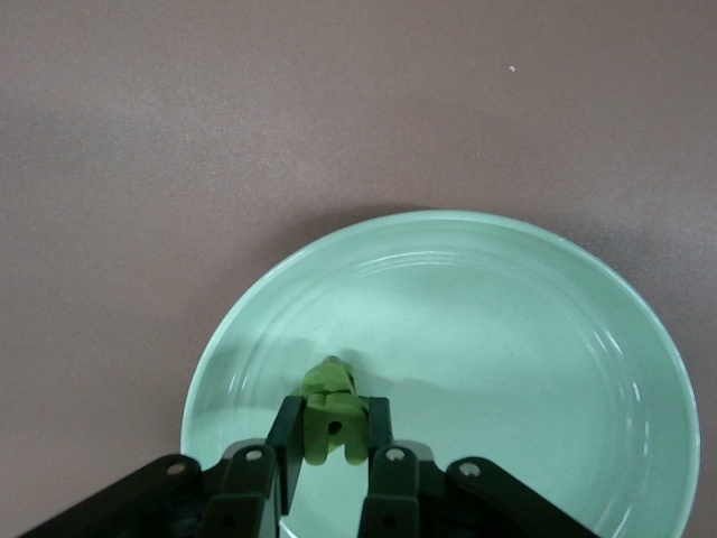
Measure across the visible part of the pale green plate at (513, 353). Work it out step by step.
Actual size ≈ 17.7 cm
Edges: (225, 319), (694, 402)
Size in pixels = √((694 - 225)² + (402 - 319)²) = 476 px
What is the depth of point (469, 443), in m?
0.191
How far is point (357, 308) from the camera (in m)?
0.181
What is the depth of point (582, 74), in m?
0.170
